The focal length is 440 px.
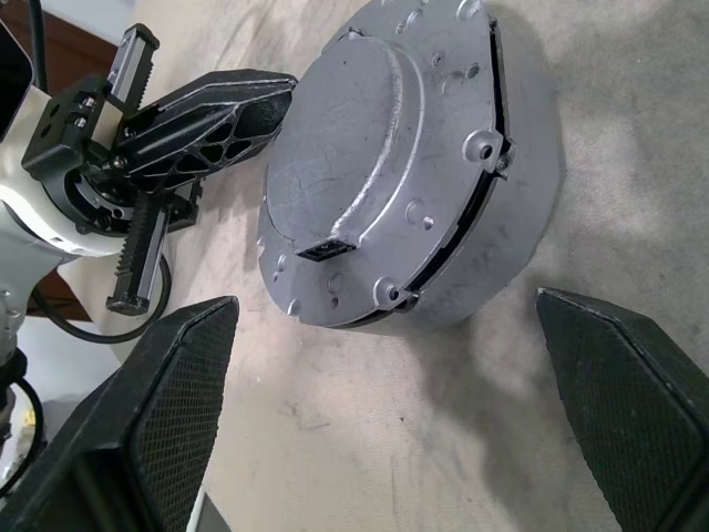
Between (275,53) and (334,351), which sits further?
(275,53)

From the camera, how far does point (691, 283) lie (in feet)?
0.285

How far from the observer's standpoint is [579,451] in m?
0.094

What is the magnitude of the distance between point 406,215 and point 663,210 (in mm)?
55

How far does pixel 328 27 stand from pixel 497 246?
0.511 feet

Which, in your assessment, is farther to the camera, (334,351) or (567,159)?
(334,351)

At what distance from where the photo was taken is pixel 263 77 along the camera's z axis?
14.1 cm

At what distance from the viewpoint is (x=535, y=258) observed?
0.109m

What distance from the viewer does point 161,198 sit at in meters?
0.166

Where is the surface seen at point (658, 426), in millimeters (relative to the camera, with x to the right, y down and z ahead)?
(45, 23, 62)

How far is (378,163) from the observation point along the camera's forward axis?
9.2 centimetres

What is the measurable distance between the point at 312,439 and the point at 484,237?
10.9cm

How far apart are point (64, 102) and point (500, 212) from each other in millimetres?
164

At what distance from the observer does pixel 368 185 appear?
0.094m

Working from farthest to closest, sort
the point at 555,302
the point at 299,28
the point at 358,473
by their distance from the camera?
the point at 299,28
the point at 358,473
the point at 555,302

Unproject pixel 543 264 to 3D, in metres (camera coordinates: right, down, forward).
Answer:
(0.048, 0.000, 0.107)

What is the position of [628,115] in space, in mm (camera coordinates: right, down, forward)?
(64, -34, 99)

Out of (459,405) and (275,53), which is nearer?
(459,405)

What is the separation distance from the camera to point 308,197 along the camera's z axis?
11.0cm

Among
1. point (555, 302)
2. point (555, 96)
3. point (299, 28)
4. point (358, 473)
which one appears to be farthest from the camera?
point (299, 28)

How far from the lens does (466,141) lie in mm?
83

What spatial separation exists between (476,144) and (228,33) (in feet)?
0.883

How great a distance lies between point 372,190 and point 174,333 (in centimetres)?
4.9
